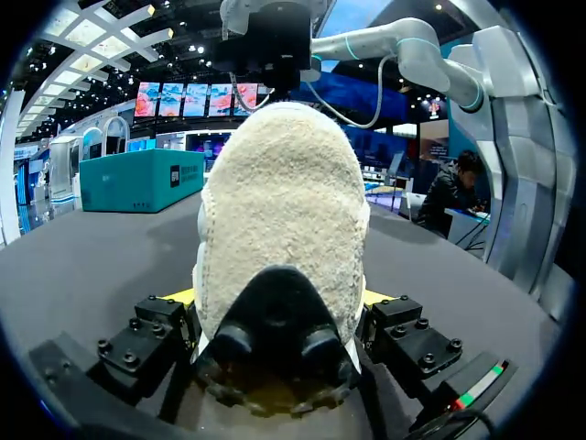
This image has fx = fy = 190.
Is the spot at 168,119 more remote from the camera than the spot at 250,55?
yes
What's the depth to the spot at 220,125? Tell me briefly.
Approximately 16 feet.
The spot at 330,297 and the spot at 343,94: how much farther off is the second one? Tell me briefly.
About 7 feet further away.
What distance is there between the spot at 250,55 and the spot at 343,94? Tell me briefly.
9 feet or so.
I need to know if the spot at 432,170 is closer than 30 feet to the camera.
yes
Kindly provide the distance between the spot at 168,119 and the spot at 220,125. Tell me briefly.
Best guess: 5 feet.
